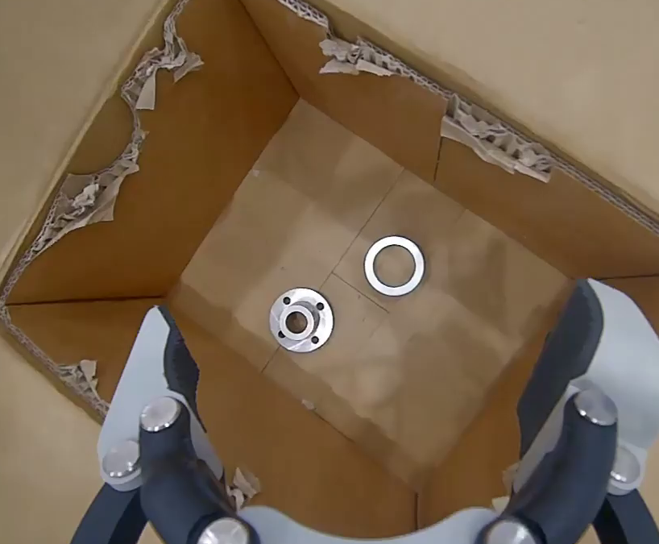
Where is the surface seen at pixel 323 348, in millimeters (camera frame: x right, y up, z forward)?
(-6, -71, 348)

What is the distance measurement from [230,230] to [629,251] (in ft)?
1.02

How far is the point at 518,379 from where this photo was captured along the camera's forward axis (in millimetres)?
290

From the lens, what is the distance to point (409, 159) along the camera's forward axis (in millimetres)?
306

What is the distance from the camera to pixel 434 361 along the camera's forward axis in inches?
12.75

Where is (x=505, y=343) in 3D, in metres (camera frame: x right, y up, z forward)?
(0.144, -0.064, 0.310)

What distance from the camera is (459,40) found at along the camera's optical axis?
0.17 m

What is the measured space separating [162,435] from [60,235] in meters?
0.20

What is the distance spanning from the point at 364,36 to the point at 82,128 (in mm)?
156

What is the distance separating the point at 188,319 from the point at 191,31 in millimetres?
234

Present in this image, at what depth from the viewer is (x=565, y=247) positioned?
244mm

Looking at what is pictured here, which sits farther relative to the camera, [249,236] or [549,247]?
[249,236]

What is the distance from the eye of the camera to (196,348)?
33.4 cm

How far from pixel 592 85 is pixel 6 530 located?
14.17 inches

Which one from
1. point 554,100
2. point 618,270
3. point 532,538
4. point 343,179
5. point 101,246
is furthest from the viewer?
point 343,179

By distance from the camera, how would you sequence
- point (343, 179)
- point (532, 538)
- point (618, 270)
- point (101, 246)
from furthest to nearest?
point (343, 179), point (101, 246), point (618, 270), point (532, 538)

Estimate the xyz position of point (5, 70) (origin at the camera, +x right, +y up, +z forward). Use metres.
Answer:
(-0.160, 0.098, 0.203)

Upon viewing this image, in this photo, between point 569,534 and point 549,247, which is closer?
point 569,534

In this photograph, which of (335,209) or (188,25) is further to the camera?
(335,209)

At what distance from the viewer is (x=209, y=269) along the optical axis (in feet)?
1.23

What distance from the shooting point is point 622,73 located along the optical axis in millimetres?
145

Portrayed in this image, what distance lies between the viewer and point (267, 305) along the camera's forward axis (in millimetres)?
361

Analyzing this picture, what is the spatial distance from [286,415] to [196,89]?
0.803ft
